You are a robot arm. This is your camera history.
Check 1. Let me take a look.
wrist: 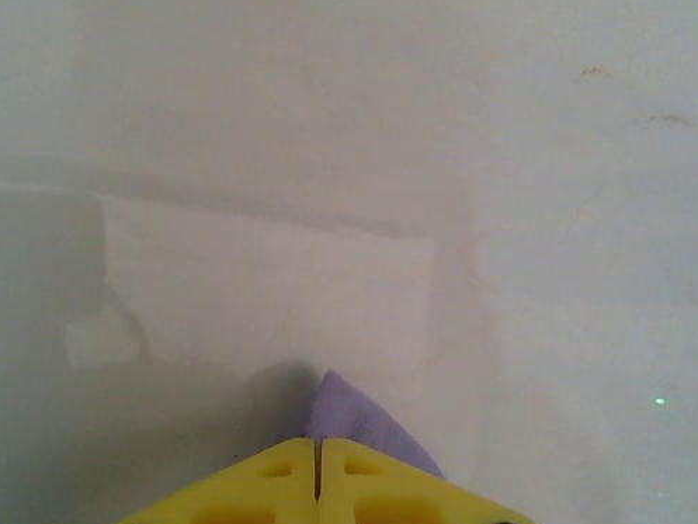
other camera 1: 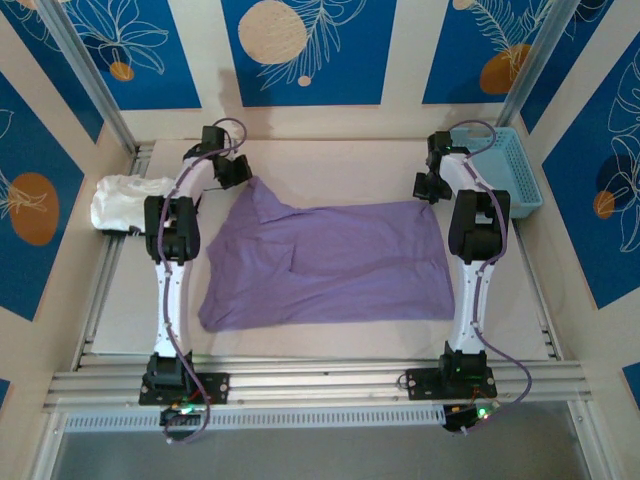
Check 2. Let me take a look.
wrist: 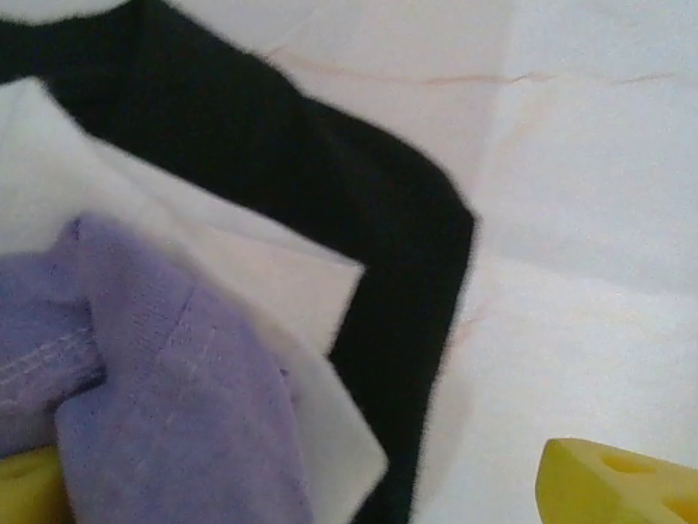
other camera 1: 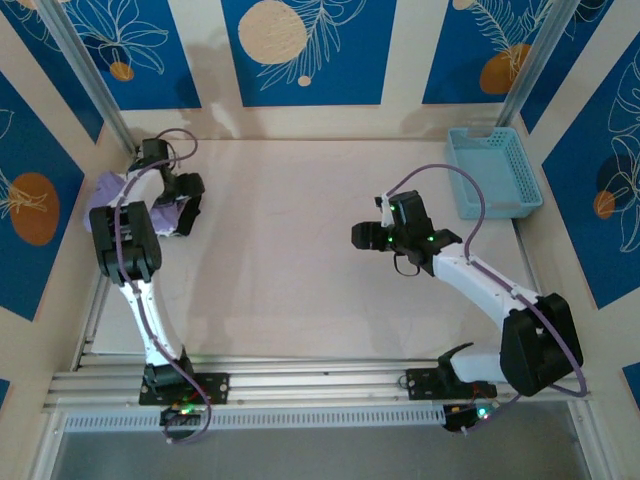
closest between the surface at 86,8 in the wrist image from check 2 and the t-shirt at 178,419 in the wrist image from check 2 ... The t-shirt at 178,419 in the wrist image from check 2
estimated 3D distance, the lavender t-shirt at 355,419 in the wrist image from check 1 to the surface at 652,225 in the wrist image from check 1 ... 4.5 in
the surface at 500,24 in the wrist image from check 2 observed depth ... 5.9 in
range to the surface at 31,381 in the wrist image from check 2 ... 2.9 in
